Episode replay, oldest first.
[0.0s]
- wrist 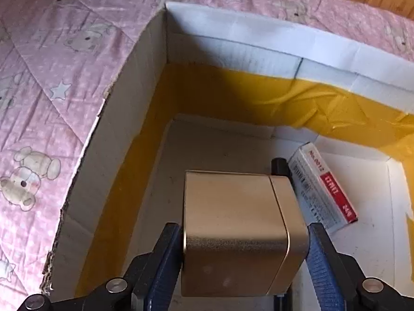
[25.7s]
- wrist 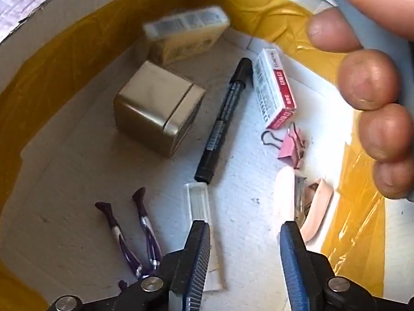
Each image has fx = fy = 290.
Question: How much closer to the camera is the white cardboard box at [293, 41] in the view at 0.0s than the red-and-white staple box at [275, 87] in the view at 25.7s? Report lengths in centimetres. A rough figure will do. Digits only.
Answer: 8

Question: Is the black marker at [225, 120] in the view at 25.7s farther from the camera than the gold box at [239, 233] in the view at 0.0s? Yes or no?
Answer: Yes

